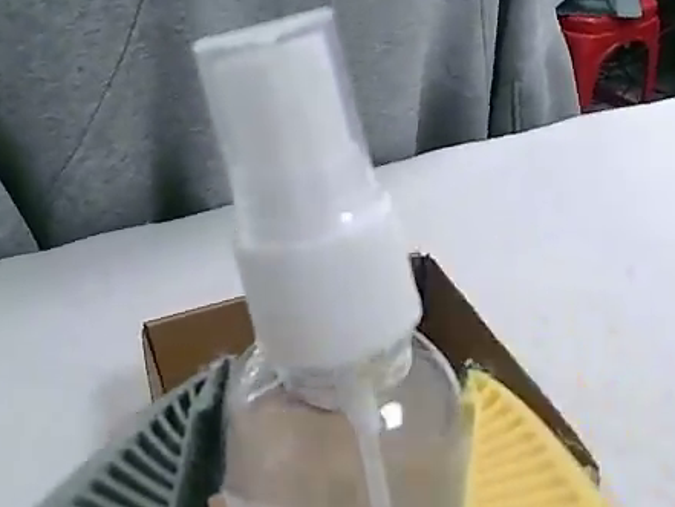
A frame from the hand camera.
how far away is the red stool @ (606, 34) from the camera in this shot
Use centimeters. About 149.8 cm.
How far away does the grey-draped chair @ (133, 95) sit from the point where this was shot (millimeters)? About 497 mm.
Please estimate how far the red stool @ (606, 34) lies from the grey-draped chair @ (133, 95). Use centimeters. About 128.3 cm.
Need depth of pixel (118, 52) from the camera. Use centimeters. About 47.8 cm.
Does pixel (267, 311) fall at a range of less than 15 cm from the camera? Yes.
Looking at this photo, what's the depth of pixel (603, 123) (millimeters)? About 566 mm.
